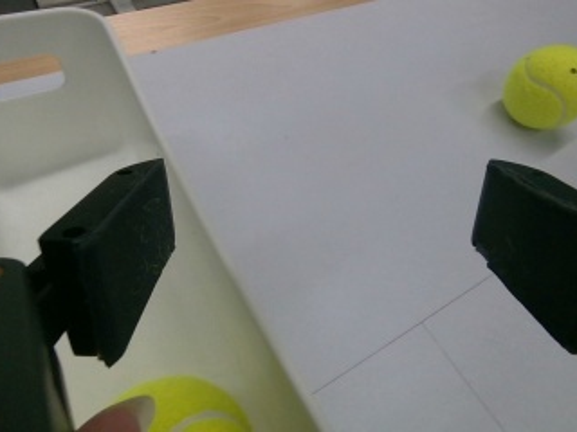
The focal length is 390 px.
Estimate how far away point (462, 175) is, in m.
0.30
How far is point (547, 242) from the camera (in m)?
0.08
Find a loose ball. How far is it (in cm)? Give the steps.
Pixel: (550, 85)
Endpoints: (550, 45), (550, 128)
Span in pixels = 128 − 45 = 83 px
Actual span ≈ 6.4 cm
Depth = focal length × actual span / span in pixels = 390 × 6.4 / 83 = 30.1 cm
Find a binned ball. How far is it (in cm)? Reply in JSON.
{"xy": [188, 409], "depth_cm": 17.9}
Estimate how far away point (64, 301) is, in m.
0.07
